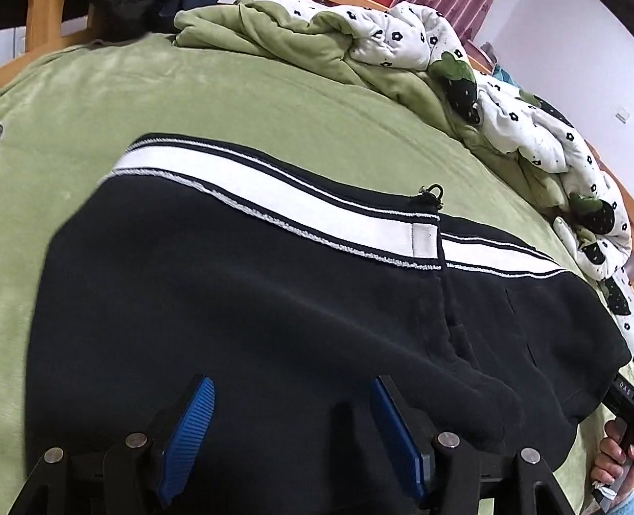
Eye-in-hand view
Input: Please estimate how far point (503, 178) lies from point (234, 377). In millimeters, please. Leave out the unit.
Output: 852
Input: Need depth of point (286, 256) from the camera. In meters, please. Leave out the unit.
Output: 0.184
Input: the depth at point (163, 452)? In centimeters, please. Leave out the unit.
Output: 5.8
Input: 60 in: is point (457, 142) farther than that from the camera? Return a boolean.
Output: false
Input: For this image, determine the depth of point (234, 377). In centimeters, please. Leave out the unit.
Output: 12.4
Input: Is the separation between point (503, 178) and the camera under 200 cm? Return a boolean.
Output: true
